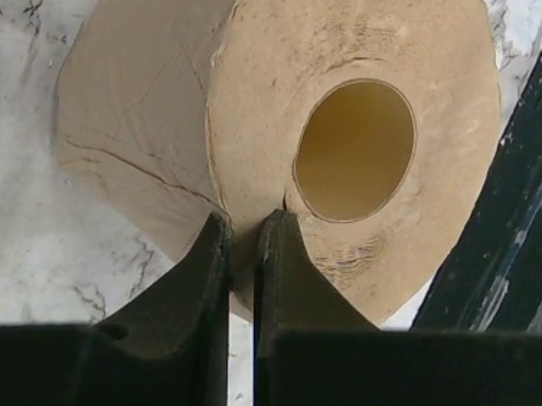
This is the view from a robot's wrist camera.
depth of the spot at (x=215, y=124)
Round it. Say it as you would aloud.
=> twelve centimetres
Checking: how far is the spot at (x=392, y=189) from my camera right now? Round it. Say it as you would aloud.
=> sixteen centimetres
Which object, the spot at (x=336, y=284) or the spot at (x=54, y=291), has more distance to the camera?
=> the spot at (x=54, y=291)
